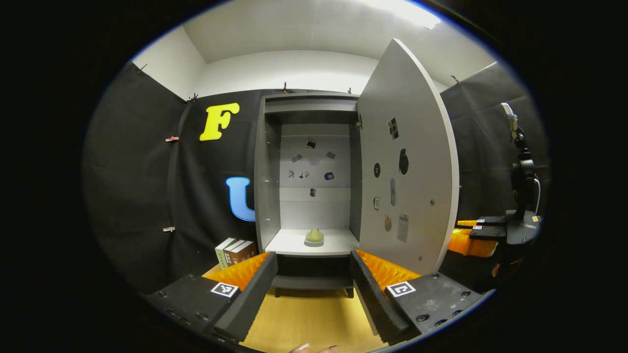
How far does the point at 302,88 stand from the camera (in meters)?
1.022

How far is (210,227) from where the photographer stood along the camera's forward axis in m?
0.876

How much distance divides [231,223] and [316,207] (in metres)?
0.585

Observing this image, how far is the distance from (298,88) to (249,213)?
1.082 metres

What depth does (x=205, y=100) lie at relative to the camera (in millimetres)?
915

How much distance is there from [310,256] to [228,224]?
0.673m

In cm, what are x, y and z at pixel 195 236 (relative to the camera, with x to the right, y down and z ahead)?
(-84.6, 47.3, 84.3)

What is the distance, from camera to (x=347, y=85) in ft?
3.469

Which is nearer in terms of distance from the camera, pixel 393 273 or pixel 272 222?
pixel 393 273

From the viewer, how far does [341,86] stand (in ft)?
3.457

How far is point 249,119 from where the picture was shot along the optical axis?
3.124 ft

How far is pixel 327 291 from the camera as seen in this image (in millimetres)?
548

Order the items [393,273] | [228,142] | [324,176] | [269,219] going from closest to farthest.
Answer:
[393,273] < [269,219] < [324,176] < [228,142]

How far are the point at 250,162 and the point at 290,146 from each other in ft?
1.019

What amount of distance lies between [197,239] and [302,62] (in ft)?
6.127

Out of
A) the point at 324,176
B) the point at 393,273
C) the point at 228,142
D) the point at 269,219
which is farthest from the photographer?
the point at 228,142

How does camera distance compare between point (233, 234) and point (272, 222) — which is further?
point (233, 234)

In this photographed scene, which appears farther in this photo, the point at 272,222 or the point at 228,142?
the point at 228,142

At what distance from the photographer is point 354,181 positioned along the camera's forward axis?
69.6 cm

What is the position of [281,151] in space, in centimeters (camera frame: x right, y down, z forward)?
(-16.1, -16.4, 81.1)

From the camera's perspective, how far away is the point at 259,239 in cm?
49.7

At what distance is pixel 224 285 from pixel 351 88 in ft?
4.609

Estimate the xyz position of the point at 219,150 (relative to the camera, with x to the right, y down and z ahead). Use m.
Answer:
(-0.627, -0.220, 0.917)
